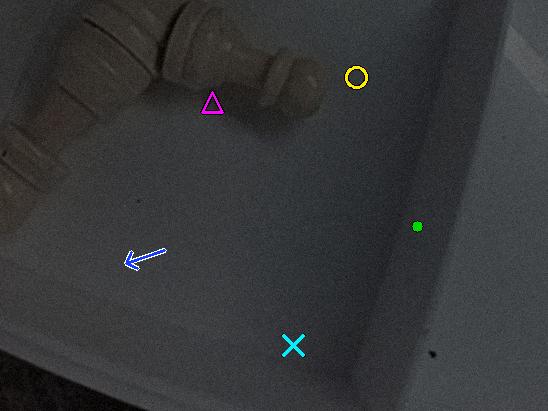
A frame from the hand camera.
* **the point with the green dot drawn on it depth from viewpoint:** 10.0 cm
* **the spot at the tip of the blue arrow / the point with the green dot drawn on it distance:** 5.2 cm
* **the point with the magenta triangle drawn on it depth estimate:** 11.0 cm
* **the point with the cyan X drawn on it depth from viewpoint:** 10.5 cm
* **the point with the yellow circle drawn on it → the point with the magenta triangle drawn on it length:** 2.7 cm
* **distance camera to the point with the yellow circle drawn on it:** 11.1 cm
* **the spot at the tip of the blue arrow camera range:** 10.7 cm
